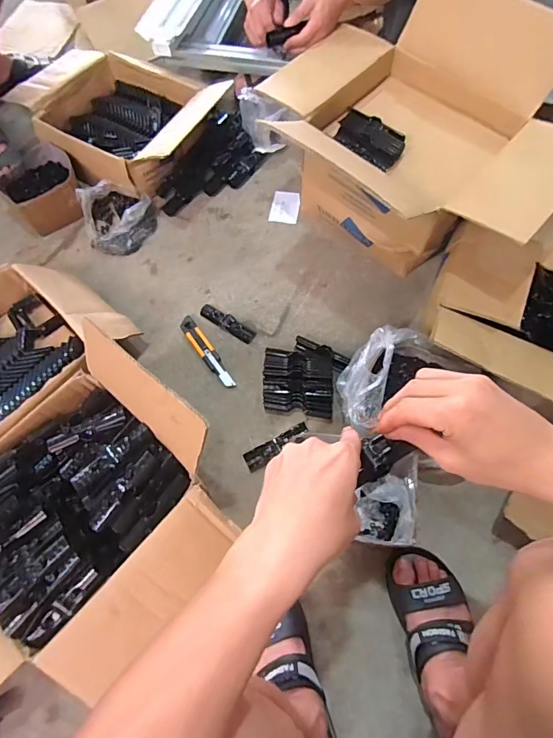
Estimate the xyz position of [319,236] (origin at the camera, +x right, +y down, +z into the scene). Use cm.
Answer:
(9.9, -30.5, 99.7)

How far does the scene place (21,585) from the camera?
0.583 meters

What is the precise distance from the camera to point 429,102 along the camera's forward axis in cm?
85.4

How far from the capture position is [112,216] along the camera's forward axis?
3.450 feet

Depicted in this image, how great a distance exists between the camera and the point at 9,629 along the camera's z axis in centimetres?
58.9

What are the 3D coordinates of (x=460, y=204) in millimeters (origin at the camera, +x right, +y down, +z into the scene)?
(300, -270, 711)

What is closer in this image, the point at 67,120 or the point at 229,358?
the point at 229,358

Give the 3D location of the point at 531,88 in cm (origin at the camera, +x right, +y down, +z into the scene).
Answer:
(44.2, -48.8, 75.0)

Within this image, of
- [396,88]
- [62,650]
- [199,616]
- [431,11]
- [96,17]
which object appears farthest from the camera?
[96,17]

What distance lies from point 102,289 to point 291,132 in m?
0.539

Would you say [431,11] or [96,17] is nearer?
[431,11]

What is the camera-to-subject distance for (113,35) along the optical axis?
1293 mm

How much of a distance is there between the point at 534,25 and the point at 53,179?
1.088m

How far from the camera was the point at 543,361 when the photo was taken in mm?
677

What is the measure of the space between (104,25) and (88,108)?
1.401 ft

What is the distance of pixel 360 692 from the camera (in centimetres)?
69.4

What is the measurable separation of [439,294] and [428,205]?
156 millimetres

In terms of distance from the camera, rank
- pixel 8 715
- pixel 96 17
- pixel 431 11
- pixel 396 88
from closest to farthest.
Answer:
pixel 8 715 → pixel 431 11 → pixel 396 88 → pixel 96 17

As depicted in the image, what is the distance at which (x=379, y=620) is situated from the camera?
71.3 cm

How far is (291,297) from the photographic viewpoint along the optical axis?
3.090 ft

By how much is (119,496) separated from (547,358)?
67.9 cm

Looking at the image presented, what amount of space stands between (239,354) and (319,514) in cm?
59.9
